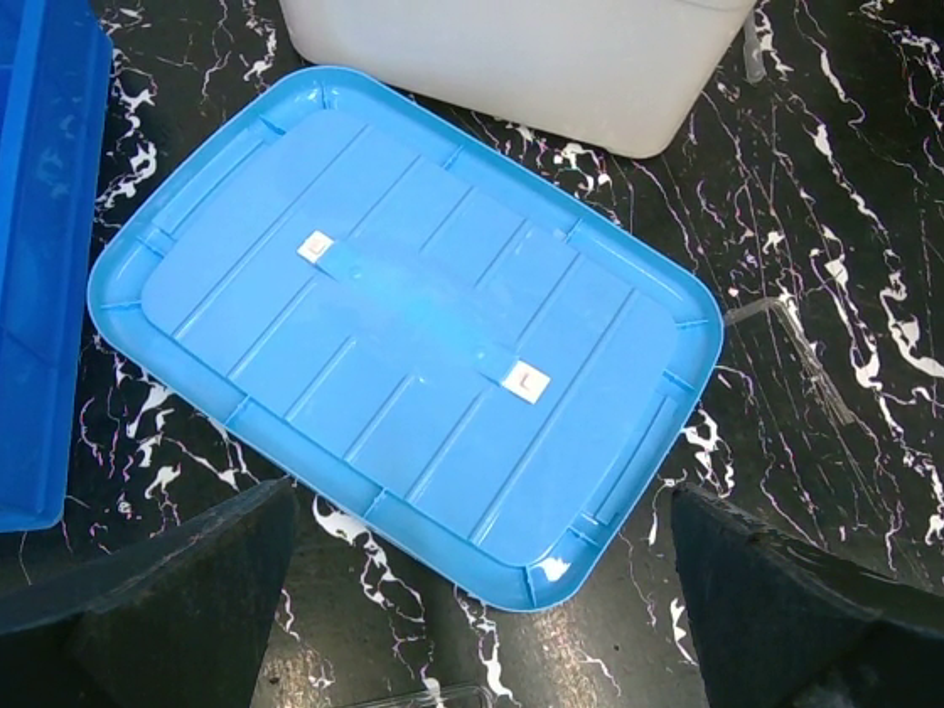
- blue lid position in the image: (402, 329)
